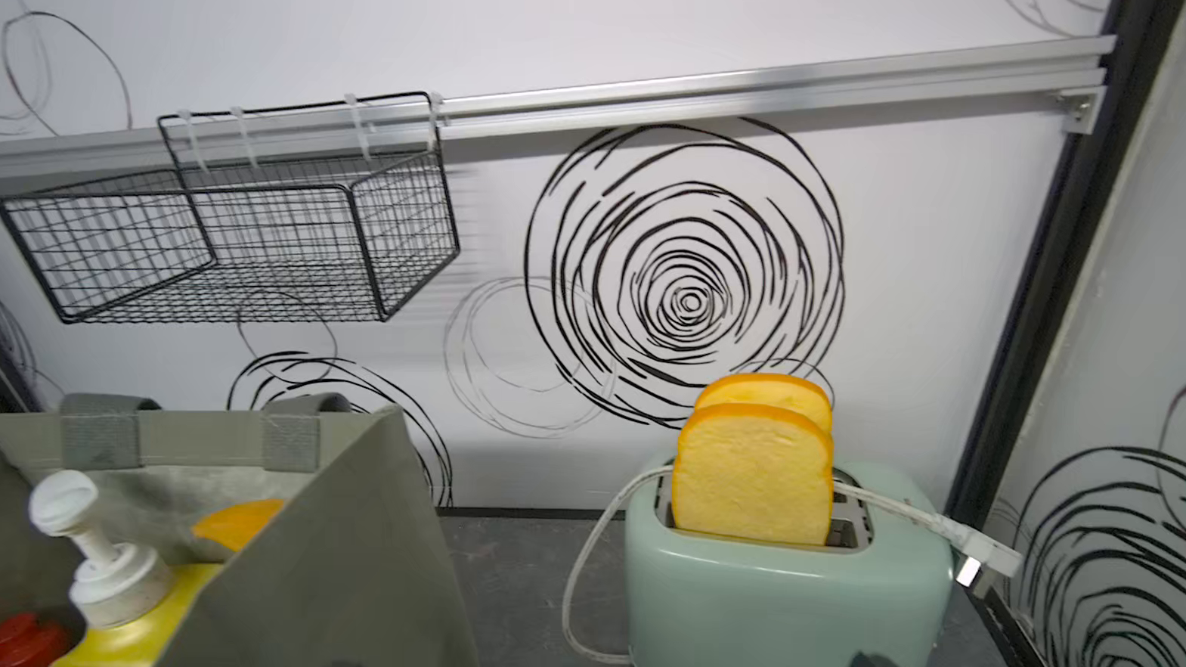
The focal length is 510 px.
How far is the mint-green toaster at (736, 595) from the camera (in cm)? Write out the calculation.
True size: about 20.8 cm
Endpoints: (626, 578), (939, 627)
Size in pixels = sqrt((939 - 626)^2 + (627 - 578)^2) = 317 px
Distance = focal length * true size / size in pixels = 510 * 20.8 / 317 = 33.5 cm
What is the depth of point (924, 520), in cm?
33.7
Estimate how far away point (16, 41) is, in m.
0.48
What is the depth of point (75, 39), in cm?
47.1
